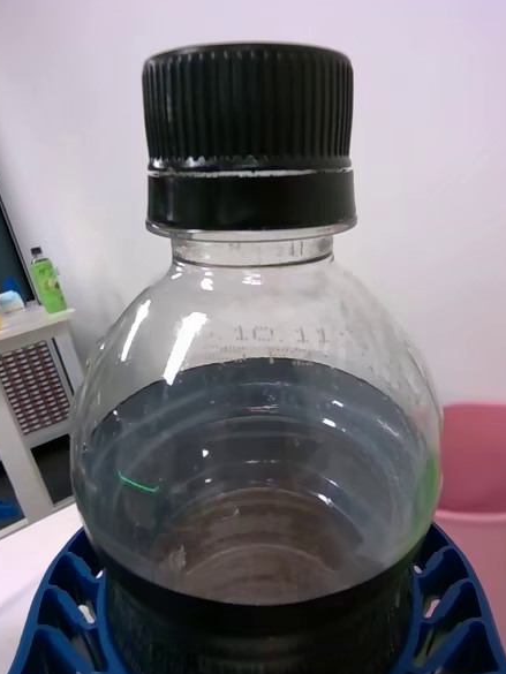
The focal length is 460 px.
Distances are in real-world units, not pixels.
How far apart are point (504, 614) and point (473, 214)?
31.5 centimetres

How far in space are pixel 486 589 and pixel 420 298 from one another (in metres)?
0.272

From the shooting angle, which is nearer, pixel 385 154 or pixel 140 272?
pixel 385 154

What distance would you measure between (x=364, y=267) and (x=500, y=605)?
346 mm

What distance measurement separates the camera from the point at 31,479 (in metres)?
1.299

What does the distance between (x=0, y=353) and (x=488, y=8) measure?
118.8 cm

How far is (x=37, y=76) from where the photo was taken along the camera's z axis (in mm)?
1166

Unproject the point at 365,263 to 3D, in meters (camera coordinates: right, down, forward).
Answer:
(0.128, -0.083, 0.517)

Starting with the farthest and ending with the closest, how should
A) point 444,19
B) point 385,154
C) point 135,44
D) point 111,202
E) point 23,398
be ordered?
point 23,398
point 111,202
point 135,44
point 385,154
point 444,19

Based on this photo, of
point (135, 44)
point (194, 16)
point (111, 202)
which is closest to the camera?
point (194, 16)

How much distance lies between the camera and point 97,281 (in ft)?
4.608

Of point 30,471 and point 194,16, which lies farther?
point 30,471

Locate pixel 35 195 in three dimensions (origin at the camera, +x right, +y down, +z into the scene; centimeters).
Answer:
(-74.5, -48.5, 155.9)

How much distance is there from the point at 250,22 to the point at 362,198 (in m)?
0.263

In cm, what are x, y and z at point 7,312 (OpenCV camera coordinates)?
(-72.6, -7.1, 133.8)

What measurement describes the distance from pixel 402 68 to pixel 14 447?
51.76 inches

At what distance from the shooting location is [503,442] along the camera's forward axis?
398 mm

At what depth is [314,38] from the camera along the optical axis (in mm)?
479

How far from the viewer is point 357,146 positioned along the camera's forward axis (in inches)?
18.61

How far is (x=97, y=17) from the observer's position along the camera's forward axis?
2.763ft

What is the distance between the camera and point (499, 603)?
305mm

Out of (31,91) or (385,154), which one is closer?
(385,154)

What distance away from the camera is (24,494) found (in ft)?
4.219
